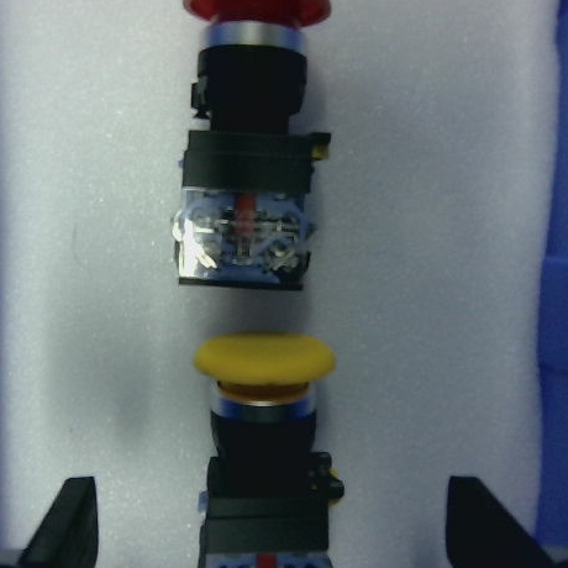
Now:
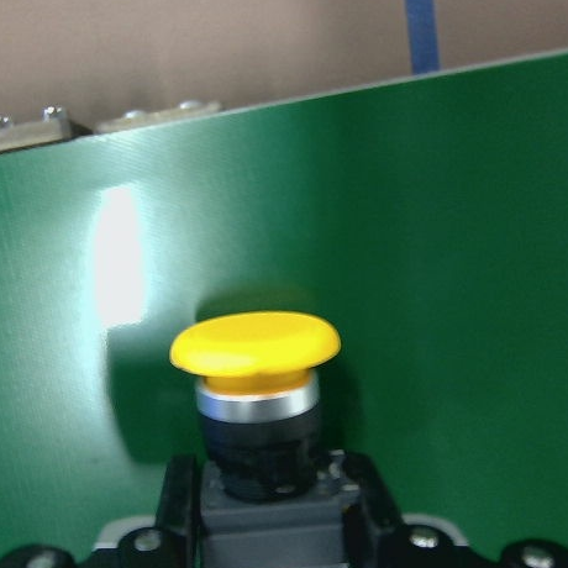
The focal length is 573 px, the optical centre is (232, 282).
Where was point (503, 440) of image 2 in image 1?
out of view
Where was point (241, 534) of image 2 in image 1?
moved
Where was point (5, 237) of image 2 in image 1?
out of view
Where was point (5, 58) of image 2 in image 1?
out of view
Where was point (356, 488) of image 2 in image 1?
on the gripper
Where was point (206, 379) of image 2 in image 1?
moved
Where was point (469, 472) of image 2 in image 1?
out of view
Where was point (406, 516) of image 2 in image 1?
on the gripper
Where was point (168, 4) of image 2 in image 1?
out of view
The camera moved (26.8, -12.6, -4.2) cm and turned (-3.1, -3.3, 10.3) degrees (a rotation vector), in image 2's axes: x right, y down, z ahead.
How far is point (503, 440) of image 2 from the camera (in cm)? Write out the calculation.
Match in image 1: out of view, so can't triangulate
Depth by eye ≈ 15.9 cm
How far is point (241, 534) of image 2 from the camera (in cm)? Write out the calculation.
Match in image 1: it moved, so can't triangulate
Depth by eye ≈ 13.3 cm
